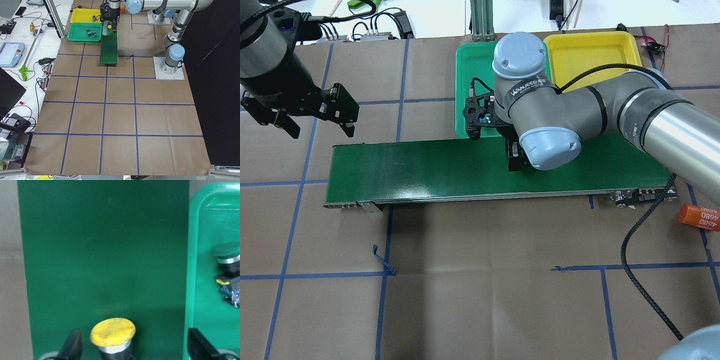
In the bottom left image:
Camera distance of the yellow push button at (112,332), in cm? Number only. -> 15.0
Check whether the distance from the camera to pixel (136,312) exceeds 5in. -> Yes.
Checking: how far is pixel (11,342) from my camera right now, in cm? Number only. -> 24.0
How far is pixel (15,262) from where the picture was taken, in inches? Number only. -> 8.9
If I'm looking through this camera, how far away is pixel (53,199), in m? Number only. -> 0.148
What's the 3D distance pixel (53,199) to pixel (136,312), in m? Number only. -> 0.125
